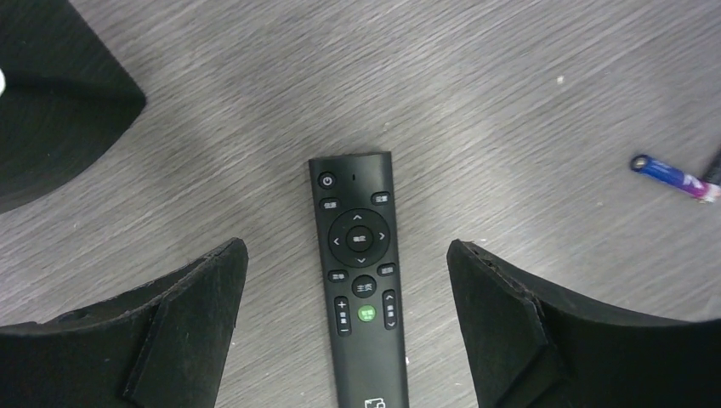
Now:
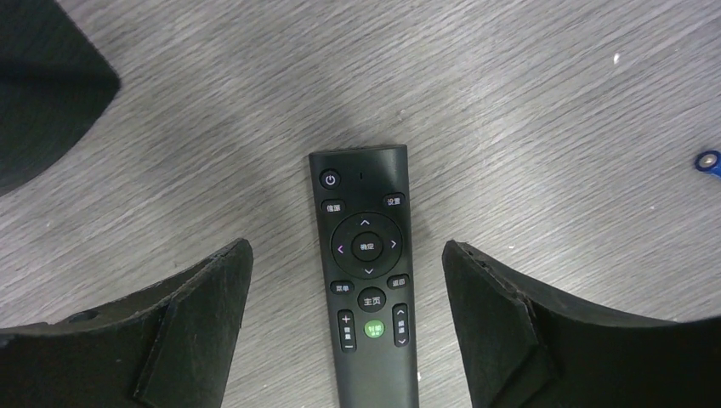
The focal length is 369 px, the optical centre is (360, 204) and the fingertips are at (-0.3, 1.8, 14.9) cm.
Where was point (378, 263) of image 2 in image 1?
[369, 253]
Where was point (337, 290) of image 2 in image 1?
[333, 278]
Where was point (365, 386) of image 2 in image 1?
[359, 367]
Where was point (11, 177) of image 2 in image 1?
[44, 182]
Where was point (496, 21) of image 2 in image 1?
[462, 50]
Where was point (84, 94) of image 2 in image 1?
[114, 109]
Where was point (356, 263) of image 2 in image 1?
[350, 253]
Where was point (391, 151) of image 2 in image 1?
[379, 156]
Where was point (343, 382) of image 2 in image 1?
[340, 365]
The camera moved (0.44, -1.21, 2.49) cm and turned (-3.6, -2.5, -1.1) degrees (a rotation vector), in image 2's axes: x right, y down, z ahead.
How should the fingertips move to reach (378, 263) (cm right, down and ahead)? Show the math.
Match in image 1: (369, 253)
Lens distortion: small
With the camera's turn undone = (369, 253) rotated by (3.6, 2.5, 1.1) degrees = (384, 230)
Parallax in y = 230 - 263 = -33 px
Pixels from centre = 230 - 204 = 26 px
Depth = (focal length * move down - pixels from centre * move ahead) / parallax = (369 * (-1.21) - 26 * 2.49) / (-33) = (-446.49 - 64.74) / (-33) = -511.23 / (-33) = 15.5 cm
Right of the camera = (x - centre x) * depth / focal length = (378 - 360) * 15.5 / 369 = 0.8 cm
Down from the camera = (y - centre y) * depth / focal length = (263 - 204) * 15.5 / 369 = 2.5 cm
From the fingertips = (right, down, depth) - fingertips = (0.8, 2.5, 15.5) - (-0.3, 1.8, 14.9) = (1.1, 0.7, 0.6) cm
Would closing now pinch that exact spot? yes
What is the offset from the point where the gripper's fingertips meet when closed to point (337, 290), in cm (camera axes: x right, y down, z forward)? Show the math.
Match in image 1: (333, 278)
Lens distortion: small
With the camera's turn undone = (333, 278) rotated by (3.6, 2.5, 1.1) degrees = (348, 254)
Parallax in y = 254 - 290 = -36 px
Pixels from centre = 254 - 204 = 50 px
Depth = (focal length * move down - pixels from centre * move ahead) / parallax = (369 * (-1.21) - 50 * 2.49) / (-36) = (-446.49 - 124.5) / (-36) = -570.99 / (-36) = 15.9 cm
Right of the camera = (x - centre x) * depth / focal length = (337 - 360) * 15.9 / 369 = -1.0 cm
Down from the camera = (y - centre y) * depth / focal length = (290 - 204) * 15.9 / 369 = 3.7 cm
From the fingertips = (right, down, depth) - fingertips = (-1.0, 3.7, 15.9) - (-0.3, 1.8, 14.9) = (-0.7, 1.9, 1.0) cm
Would closing now pinch that exact spot? no
